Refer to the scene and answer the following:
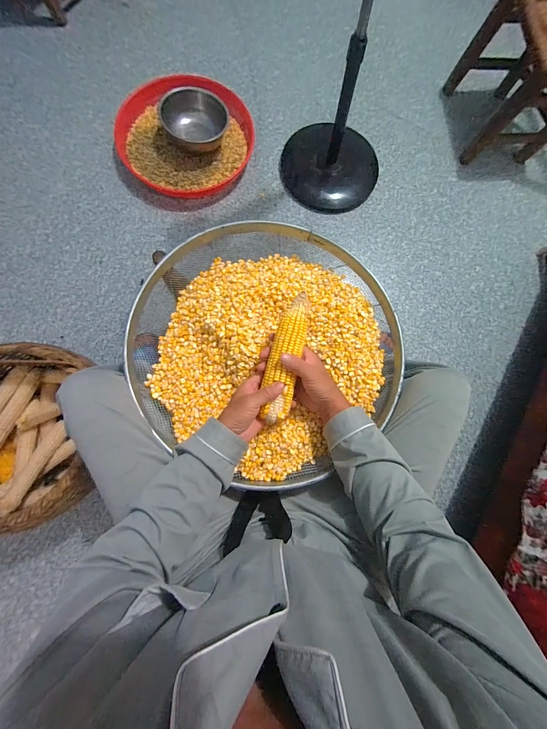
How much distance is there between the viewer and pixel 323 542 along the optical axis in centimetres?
41.4

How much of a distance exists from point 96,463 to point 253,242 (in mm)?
849

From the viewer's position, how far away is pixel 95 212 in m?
0.975

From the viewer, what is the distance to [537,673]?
0.685 feet

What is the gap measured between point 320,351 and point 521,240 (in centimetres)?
106.5

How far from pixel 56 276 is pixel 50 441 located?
55.8cm

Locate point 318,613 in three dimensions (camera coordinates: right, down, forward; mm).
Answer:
(39, 214, 241)

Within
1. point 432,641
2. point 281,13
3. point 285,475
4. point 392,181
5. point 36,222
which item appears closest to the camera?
point 432,641

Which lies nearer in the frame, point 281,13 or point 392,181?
point 392,181

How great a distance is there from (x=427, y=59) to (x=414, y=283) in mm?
959

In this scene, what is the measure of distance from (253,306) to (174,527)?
384 millimetres

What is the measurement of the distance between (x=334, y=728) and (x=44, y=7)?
78.20 inches

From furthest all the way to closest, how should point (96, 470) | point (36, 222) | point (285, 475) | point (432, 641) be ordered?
point (36, 222), point (285, 475), point (96, 470), point (432, 641)

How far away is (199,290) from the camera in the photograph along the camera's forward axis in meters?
0.577

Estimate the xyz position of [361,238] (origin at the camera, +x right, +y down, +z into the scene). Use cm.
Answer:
(31.9, -45.5, 101.2)

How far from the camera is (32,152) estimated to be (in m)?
0.997

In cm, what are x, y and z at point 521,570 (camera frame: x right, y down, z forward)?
(52.3, 43.5, 59.1)

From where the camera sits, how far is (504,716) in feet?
0.584

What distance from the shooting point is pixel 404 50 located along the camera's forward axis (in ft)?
3.723

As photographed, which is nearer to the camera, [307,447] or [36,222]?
[307,447]

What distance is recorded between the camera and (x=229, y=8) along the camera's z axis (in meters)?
1.158

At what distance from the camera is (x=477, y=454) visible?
914 millimetres

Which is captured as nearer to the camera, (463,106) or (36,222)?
(36,222)
